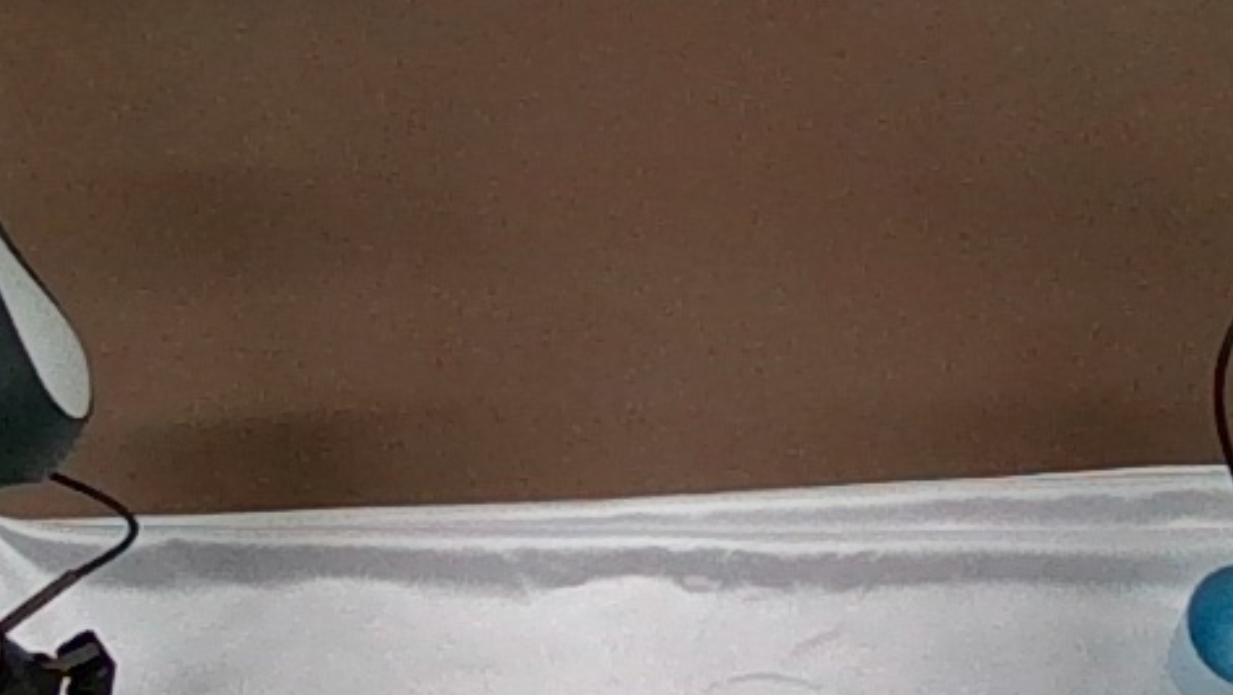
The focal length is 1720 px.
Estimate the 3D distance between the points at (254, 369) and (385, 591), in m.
0.18
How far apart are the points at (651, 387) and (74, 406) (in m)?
0.44
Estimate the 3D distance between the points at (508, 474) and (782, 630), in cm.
20.4
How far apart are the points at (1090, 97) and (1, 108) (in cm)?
76.4
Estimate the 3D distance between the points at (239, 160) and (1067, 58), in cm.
58.0
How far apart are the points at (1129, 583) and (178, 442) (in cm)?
61.4
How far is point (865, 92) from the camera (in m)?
1.20
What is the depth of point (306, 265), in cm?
116.2
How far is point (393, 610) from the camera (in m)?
1.07
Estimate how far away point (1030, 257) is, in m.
1.15
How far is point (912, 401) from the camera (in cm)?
111.6
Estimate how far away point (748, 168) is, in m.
1.18
